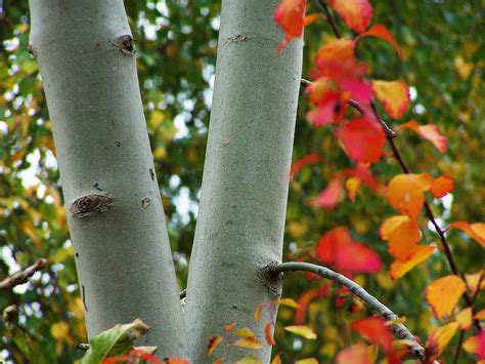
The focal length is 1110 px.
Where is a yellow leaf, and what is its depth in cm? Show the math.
Position in the image: (444, 294)
Edges: (433, 311), (457, 277)
Size in the image = √((457 − 433)² + (311 − 277)²) = 42 px
Real size ≈ 3.4 cm
Depth = focal length × real size ÷ size in the image = 1110 × 3.4 ÷ 42 = 89.9 cm
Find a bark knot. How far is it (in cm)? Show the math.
Position in the image: (90, 205)
Edges: (70, 209), (112, 200)
Size in the image = √((112 − 70)² + (209 − 200)²) = 43 px
Real size ≈ 4.0 cm
Depth = focal length × real size ÷ size in the image = 1110 × 4.0 ÷ 43 = 103.3 cm
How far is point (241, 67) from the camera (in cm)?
114.2
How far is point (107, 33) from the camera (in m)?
1.07
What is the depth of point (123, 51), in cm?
107.7
